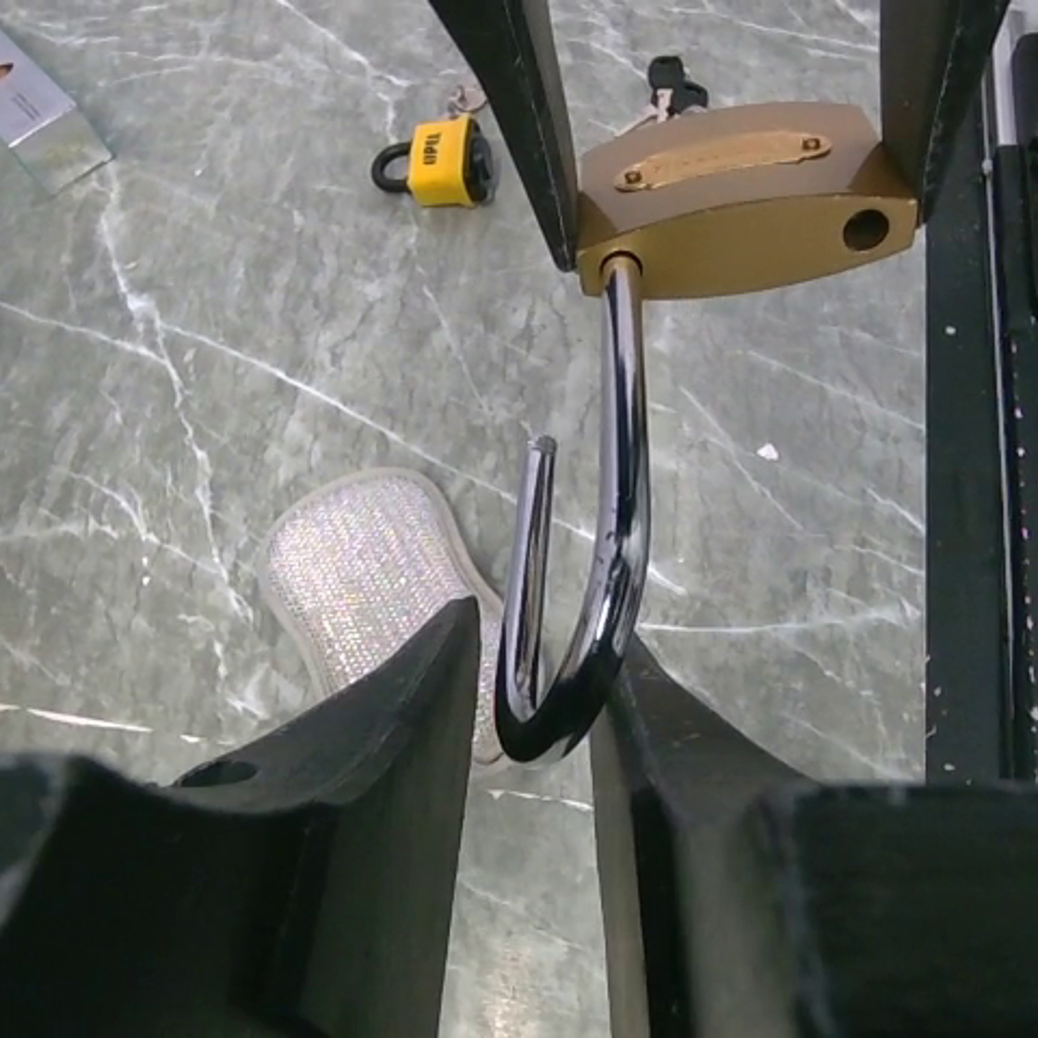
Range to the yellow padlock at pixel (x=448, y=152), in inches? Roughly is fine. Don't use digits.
Eighteen inches
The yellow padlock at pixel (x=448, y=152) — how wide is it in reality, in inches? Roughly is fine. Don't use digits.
Two inches
